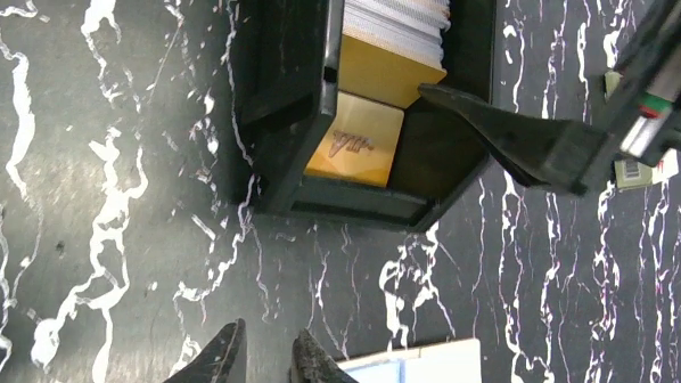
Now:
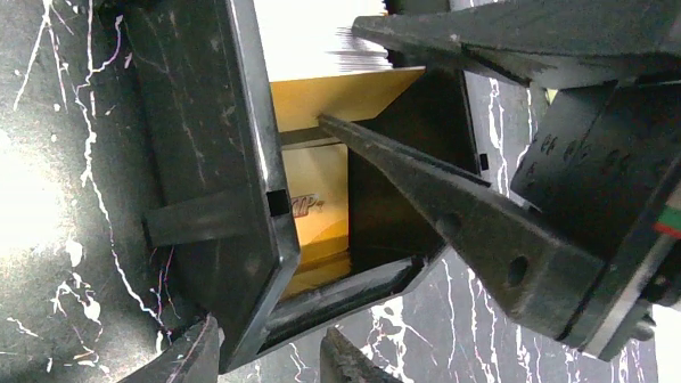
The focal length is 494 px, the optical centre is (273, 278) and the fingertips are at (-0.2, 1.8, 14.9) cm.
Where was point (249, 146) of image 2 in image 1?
[322, 31]
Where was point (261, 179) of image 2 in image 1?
[323, 56]
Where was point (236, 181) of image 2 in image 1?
[305, 60]
